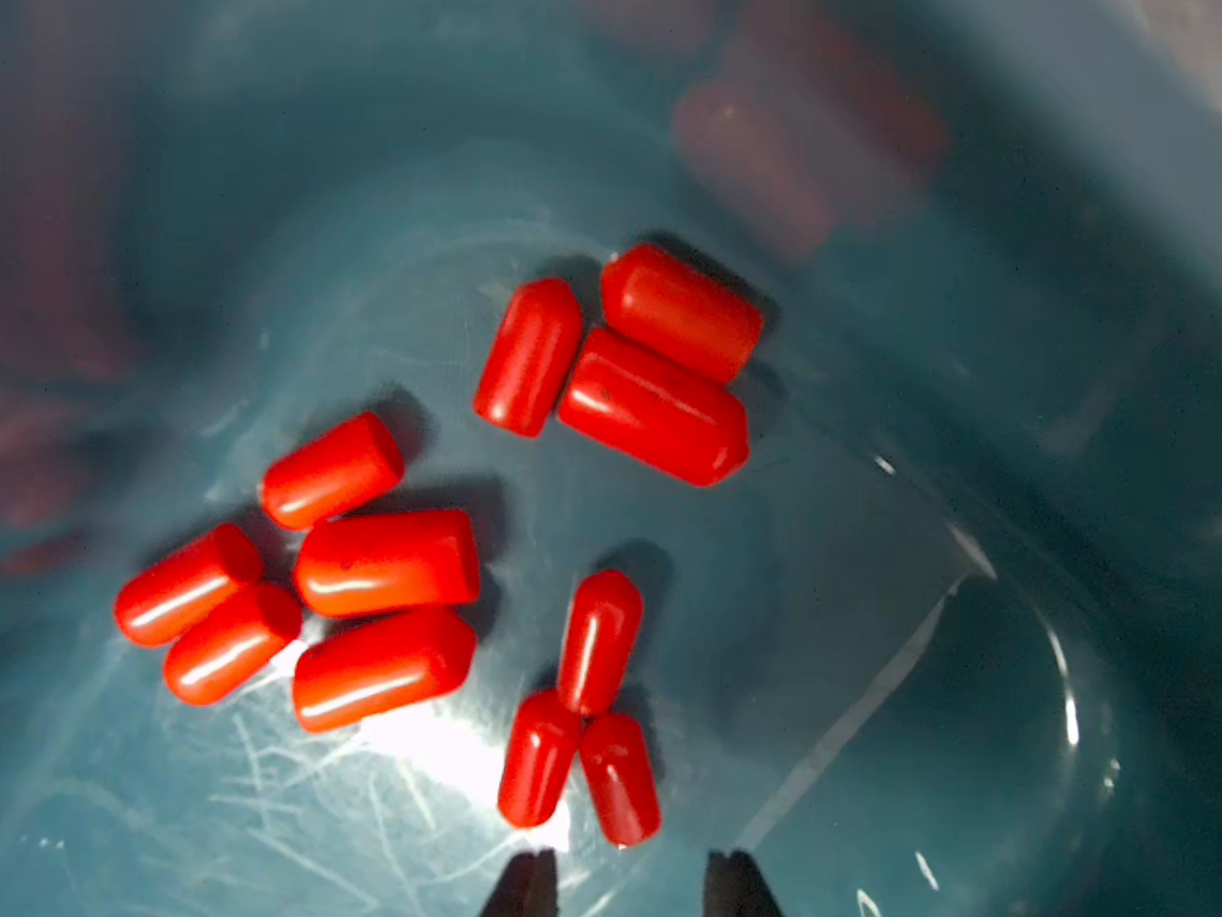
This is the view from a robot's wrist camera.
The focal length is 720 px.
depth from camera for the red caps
Close to 9.3 centimetres.
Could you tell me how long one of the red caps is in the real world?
around 2.3 centimetres
